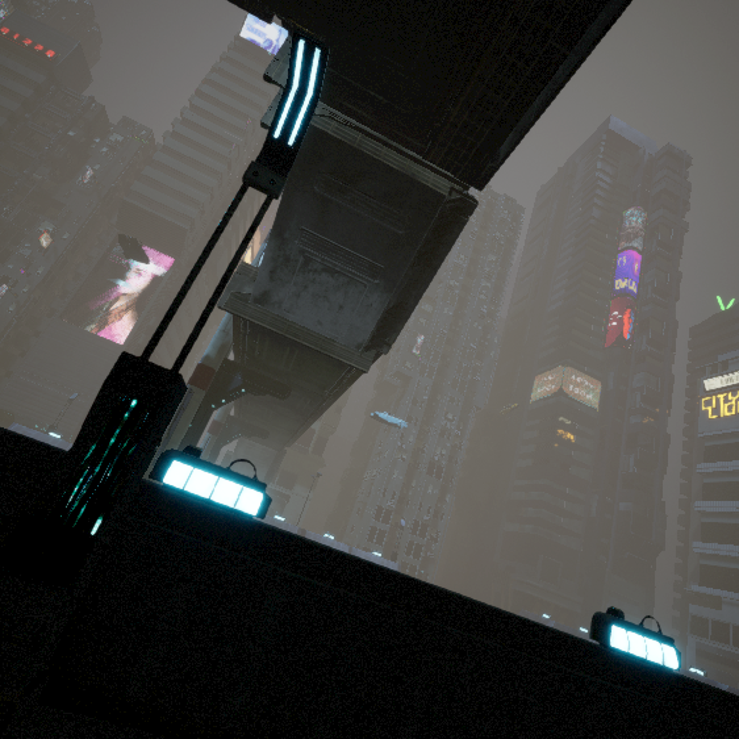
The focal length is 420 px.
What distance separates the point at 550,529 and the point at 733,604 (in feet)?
75.1

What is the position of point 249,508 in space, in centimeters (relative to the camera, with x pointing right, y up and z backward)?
(-134, -155, -461)

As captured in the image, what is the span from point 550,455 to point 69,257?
80.9 metres

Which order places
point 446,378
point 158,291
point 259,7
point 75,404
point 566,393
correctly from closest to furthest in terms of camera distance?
1. point 259,7
2. point 75,404
3. point 158,291
4. point 446,378
5. point 566,393

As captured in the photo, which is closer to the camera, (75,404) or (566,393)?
(75,404)

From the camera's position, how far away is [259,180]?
17.0 ft

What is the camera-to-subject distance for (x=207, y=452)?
30.8 meters

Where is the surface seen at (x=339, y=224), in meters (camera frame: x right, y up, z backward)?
(-0.89, 4.25, -12.46)

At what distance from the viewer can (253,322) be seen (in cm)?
1425

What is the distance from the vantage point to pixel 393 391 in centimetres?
7865

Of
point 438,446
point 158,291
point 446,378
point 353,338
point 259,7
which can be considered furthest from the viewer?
point 446,378

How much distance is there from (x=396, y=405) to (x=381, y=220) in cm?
6327

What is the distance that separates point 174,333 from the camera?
6137 cm

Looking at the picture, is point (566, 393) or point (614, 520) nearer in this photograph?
point (614, 520)

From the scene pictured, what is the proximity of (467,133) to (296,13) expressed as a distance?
13.8 feet

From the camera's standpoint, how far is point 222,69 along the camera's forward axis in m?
67.8

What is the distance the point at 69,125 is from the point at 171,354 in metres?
34.8

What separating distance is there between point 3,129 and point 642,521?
109483 millimetres

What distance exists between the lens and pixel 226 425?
1277 inches

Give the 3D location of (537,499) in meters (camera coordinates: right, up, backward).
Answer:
(28.69, -22.34, -72.28)

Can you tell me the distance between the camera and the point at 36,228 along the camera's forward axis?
5653 centimetres

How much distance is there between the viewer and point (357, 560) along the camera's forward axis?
4839 mm
